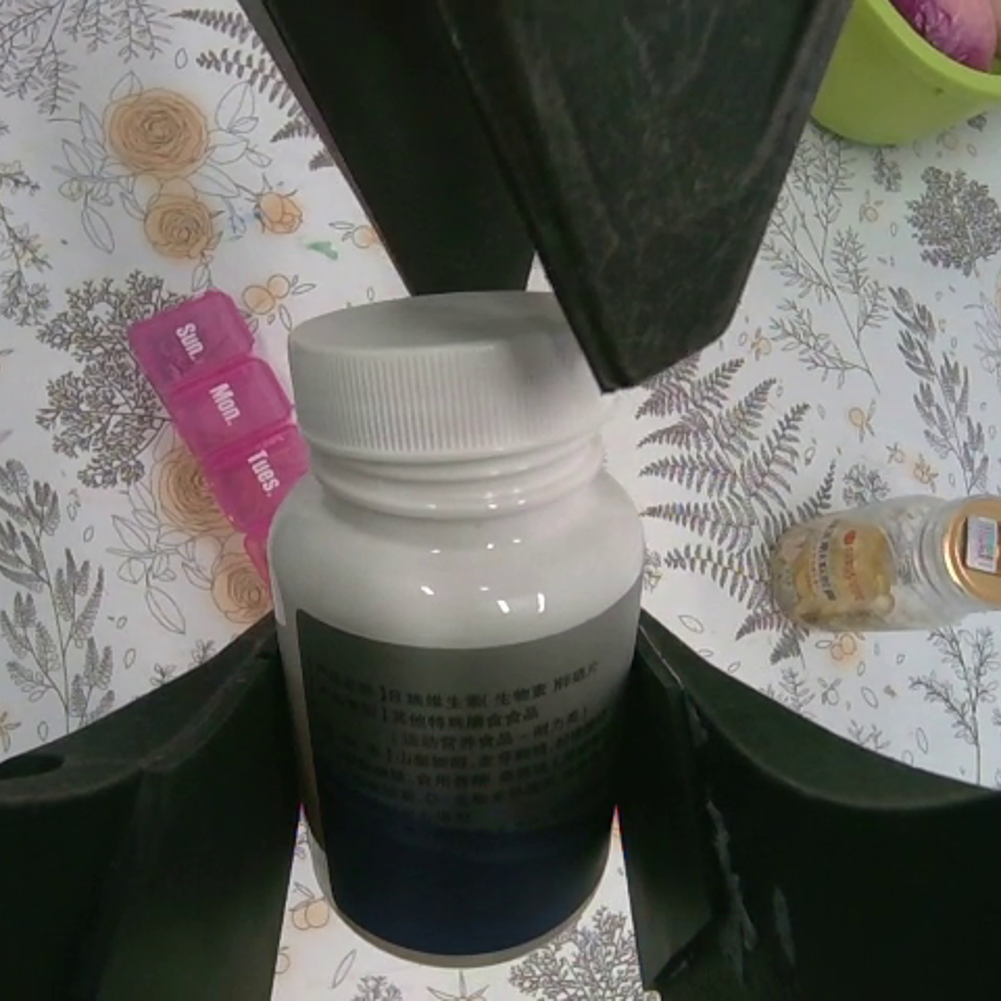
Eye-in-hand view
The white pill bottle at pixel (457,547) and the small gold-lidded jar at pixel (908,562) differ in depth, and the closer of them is the white pill bottle.
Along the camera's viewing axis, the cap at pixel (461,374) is 3.3 in out.
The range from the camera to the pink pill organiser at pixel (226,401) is 11.6 in.
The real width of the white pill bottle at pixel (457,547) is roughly 1.8 in.
